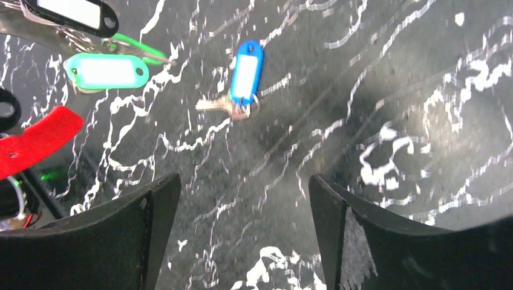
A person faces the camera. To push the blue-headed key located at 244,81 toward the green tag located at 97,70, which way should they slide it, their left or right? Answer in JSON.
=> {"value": "right"}
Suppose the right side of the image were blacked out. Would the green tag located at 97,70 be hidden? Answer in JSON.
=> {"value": "no"}
